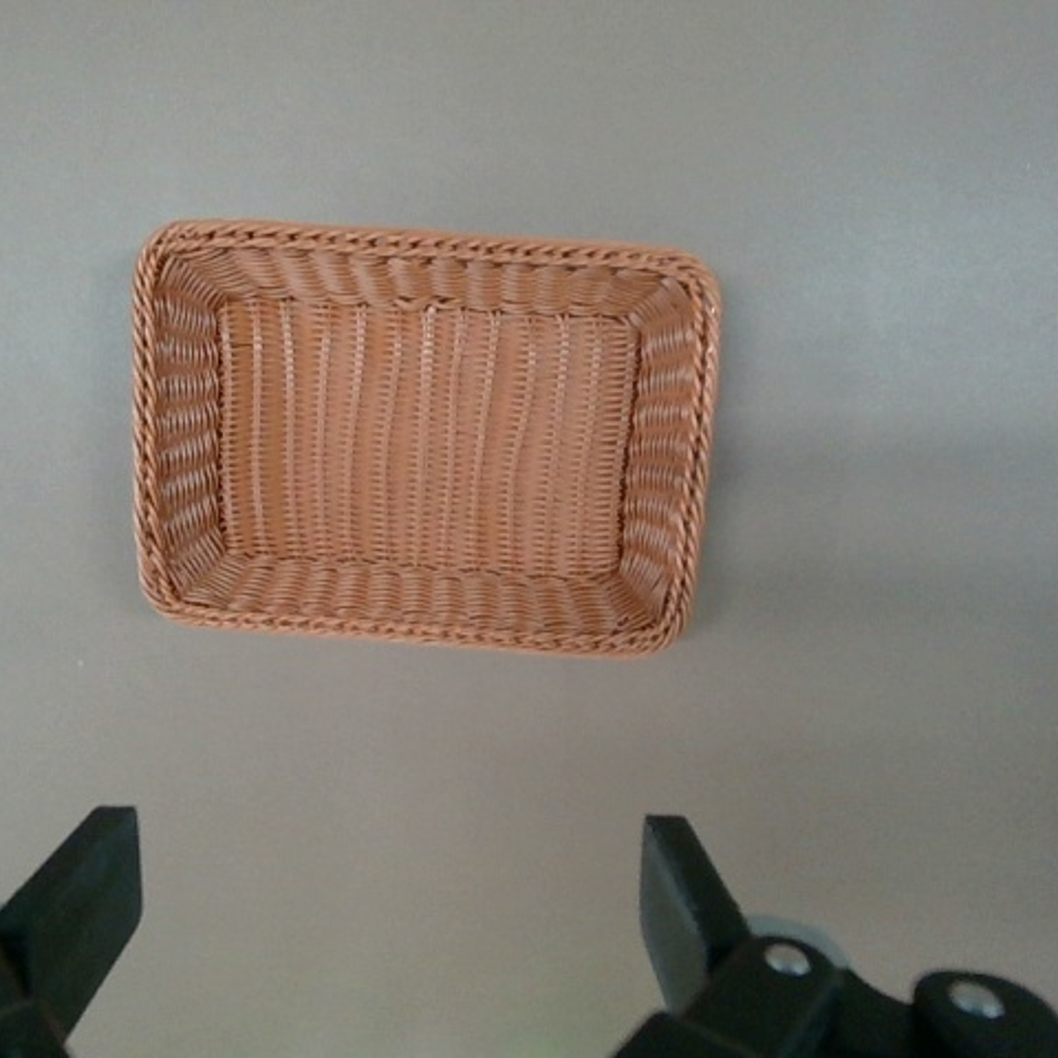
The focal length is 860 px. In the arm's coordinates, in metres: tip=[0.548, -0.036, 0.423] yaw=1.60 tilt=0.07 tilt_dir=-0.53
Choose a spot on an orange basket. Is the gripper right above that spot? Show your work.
Orange basket: pixel (411, 435)
Where the gripper would land: (454, 538)
Offset right in the picture ≈ -0.027 m
Offset up in the picture ≈ 0.070 m
Picture right, in the arm's axes = (cos(yaw), sin(yaw)) = (cos(1.60), sin(1.60)) = (-0.029, 1.000)
Picture up, in the arm's axes = (-sin(yaw), cos(yaw)) = (-1.000, -0.029)
Move = offset right × picture right + offset up × picture up = -0.027 × (-0.029, 1.000) + 0.070 × (-1.000, -0.029) = (-0.069, -0.029) m
Goal = tip + move = (0.548, -0.036) + (-0.069, -0.029) = (0.479, -0.065) m
Distance to move = √((-0.069)² + (-0.029)²) = 0.075 m
Lined up (within 0.02 m)? 0.075 ≥ 0.02, so no
